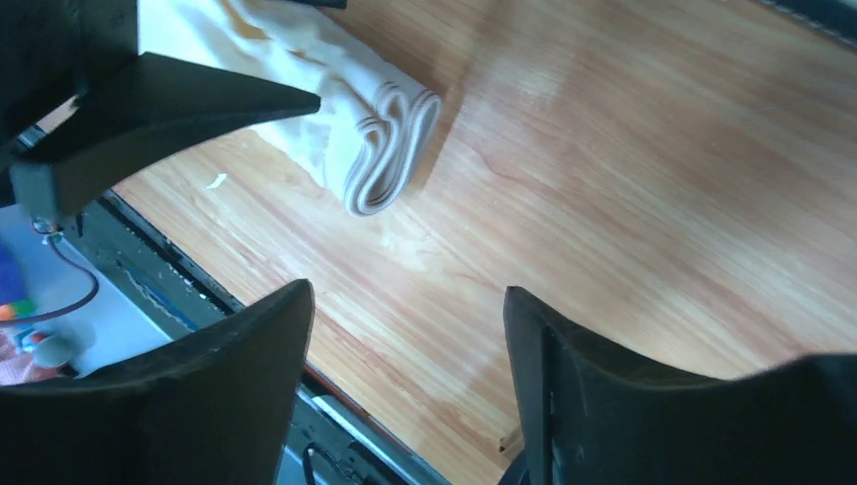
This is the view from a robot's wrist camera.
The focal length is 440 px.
distance from fingertips to the garment at <269, 39>: 16.9 cm
